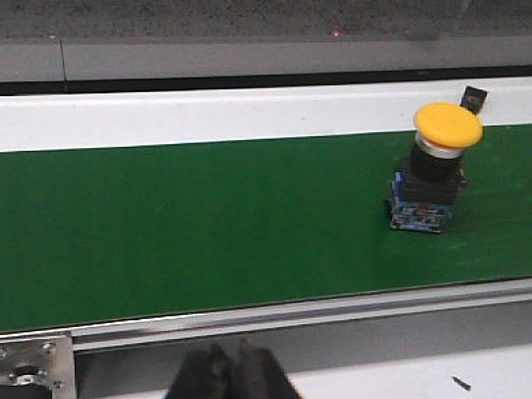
**Question:** Compared with the left side of the image, does the right side show less or more of the yellow button at (447, 124)?
a) more
b) less
**Answer:** a)

**Question:** Is the claim 'the yellow button at (447, 124) is not on the left side of the photo' correct?
a) no
b) yes
**Answer:** b)

